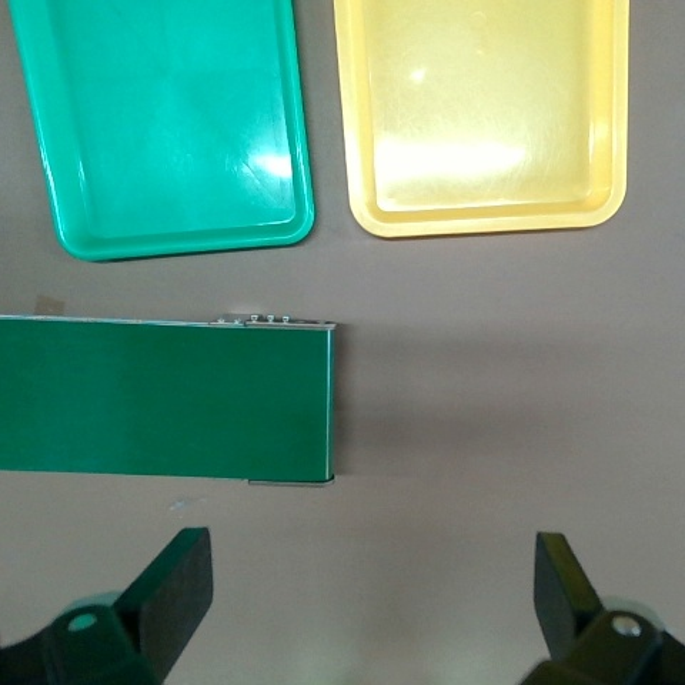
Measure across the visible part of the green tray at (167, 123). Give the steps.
Actual size ≈ 25.2 cm
Opposite edges: (35, 132), (303, 109)
Size in pixels = √((303 − 35)² + (132 − 109)²) = 269 px
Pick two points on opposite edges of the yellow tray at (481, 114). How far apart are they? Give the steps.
Actual size ≈ 26.6 cm
Opposite edges: (343, 119), (627, 119)
Size in pixels = 627 − 343 = 284 px
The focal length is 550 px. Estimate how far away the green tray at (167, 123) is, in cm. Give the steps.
Distance from the camera = focal length × actual size / size in pixels = 550 × 25.2 / 269 = 51.5 cm
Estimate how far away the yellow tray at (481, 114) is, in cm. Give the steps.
Distance from the camera = focal length × actual size / size in pixels = 550 × 26.6 / 284 = 51.5 cm
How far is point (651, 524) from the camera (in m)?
0.614
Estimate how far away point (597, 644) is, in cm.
10.0
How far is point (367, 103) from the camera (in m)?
0.526
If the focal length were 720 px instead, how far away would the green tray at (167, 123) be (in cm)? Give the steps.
Distance from the camera = focal length × actual size / size in pixels = 720 × 25.2 / 269 = 67.4 cm
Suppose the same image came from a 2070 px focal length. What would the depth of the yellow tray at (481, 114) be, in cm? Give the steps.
Distance from the camera = focal length × actual size / size in pixels = 2070 × 26.6 / 284 = 193.9 cm
